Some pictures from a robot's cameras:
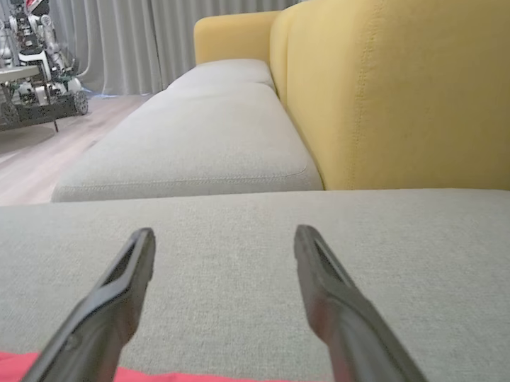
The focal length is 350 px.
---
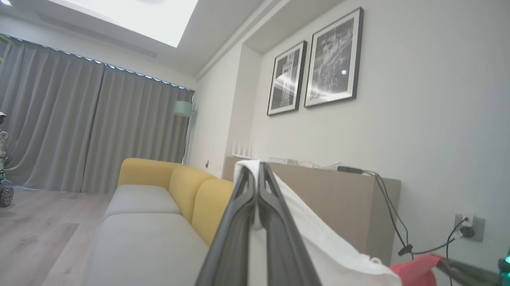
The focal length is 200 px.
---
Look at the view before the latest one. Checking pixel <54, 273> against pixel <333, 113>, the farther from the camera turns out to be pixel <333, 113>.
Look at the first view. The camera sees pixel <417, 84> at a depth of 21.7 inches.
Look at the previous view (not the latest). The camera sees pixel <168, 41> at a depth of 137.7 inches.
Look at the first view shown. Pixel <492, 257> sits 13.6 inches from the camera.
